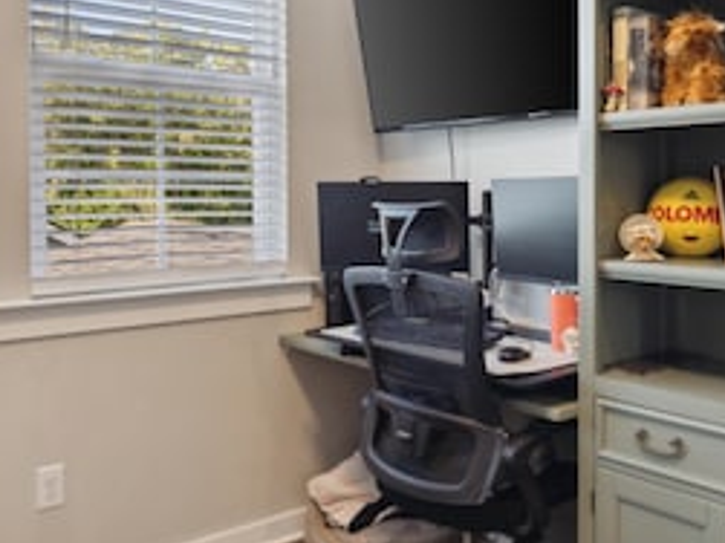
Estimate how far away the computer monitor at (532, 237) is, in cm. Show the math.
Endpoints: (532, 177), (532, 282)
Actual size: about 31.6 cm
Size in the image = 282 - 177 = 105 px
Focal length: about 800 px
Depth = focal length * actual size / size in the image = 800 * 31.6 / 105 = 240.8 cm
